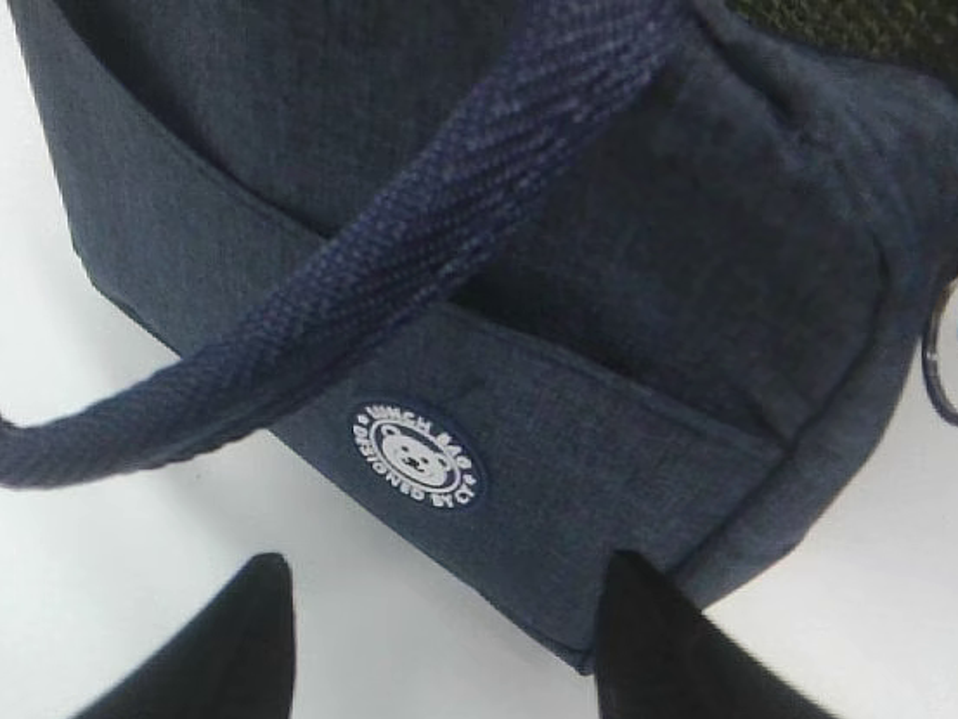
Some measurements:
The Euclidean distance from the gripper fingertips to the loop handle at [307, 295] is forty-nine millimetres.
